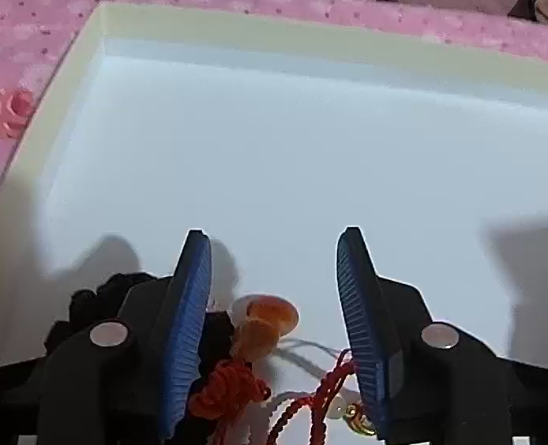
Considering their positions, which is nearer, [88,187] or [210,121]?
[88,187]

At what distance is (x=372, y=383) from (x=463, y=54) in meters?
0.227

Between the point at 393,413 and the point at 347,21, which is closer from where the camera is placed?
the point at 393,413

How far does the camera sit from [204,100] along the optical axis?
0.233 meters

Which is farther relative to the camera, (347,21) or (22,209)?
(347,21)

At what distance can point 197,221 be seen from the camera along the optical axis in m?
0.190

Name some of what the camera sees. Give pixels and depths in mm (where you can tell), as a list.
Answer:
- black scrunchie (106, 301): 142 mm
- orange bead (268, 316): 157 mm
- red cord bracelet (231, 390)
- white tray (145, 32): 232 mm

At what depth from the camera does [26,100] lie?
0.214 meters

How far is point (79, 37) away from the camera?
0.197m

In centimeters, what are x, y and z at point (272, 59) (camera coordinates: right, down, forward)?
(-0.1, -8.5, 24.6)

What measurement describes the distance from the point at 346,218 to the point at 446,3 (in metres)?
0.823

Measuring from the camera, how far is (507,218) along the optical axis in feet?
0.705

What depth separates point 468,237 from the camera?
8.09 inches

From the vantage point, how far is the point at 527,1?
826mm

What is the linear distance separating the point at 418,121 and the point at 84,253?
0.177 meters

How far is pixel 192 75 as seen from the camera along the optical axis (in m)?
0.242

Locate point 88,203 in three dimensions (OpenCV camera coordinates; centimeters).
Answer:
(-7.4, -0.6, 18.6)

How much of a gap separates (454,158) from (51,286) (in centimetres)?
19.3
